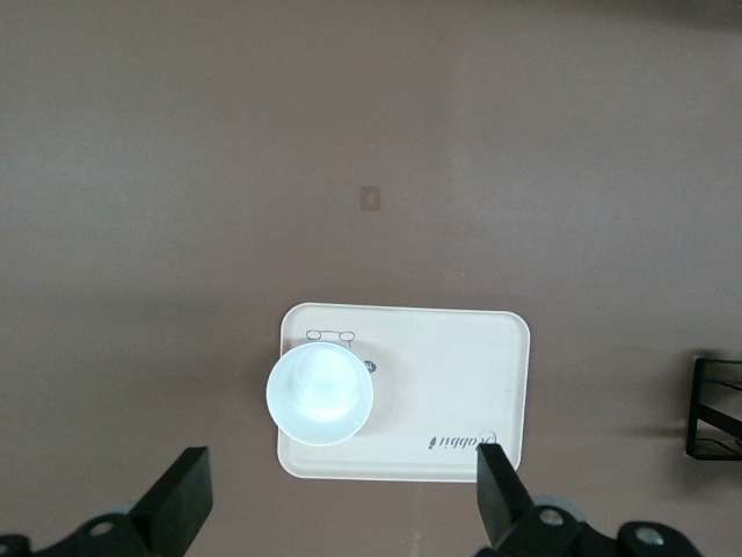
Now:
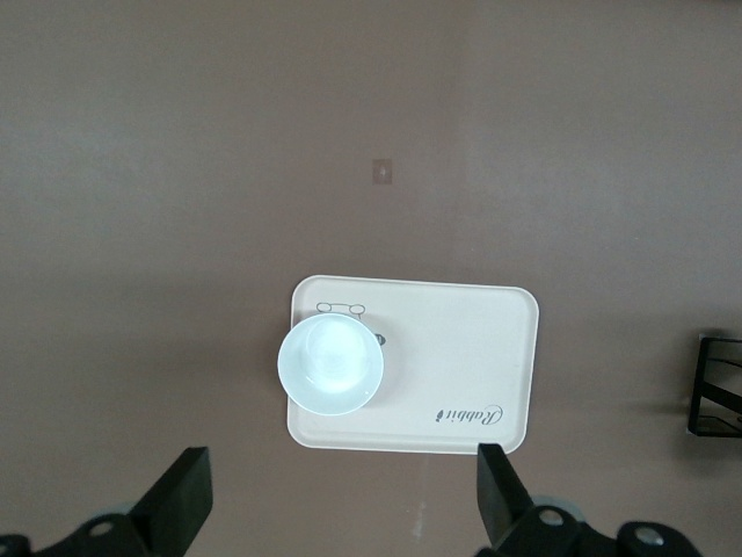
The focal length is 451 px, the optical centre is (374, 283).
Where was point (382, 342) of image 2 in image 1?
[372, 370]
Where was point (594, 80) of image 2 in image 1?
[578, 105]
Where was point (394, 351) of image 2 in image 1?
[385, 377]
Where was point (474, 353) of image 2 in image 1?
[466, 378]
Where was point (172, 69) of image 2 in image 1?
[160, 100]
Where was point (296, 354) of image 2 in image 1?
[285, 383]
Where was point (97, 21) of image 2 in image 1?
[87, 56]
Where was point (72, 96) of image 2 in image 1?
[61, 129]
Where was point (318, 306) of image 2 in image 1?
[307, 334]
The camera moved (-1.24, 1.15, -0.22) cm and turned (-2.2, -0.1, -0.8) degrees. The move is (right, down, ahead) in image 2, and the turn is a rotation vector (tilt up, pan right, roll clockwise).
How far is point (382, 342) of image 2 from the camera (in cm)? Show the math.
Same point in image 1: (372, 370)
Lens distortion: small
Without the rotation = (372, 370) rotated by (2.2, 0.1, 0.8) degrees = (372, 352)
Disparity in x = 372 - 382 = -10 px
Pixels from centre = 372 - 374 = -2 px
Depth = (focal length * move right - pixels from centre * move ahead) / disparity = (451 * (-1.24) - (-2) * (-0.22)) / (-10) = (-559.24 - 0.44) / (-10) = -559.68 / (-10) = 56.0 cm
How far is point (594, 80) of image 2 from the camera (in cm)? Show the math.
Same point in image 1: (578, 105)
Lens distortion: small
Without the rotation = (578, 105) rotated by (2.2, 0.1, 0.8) degrees = (585, 87)
Disparity in x = 585 - 594 = -9 px, too small to triangulate
Depth: about 53.7 cm
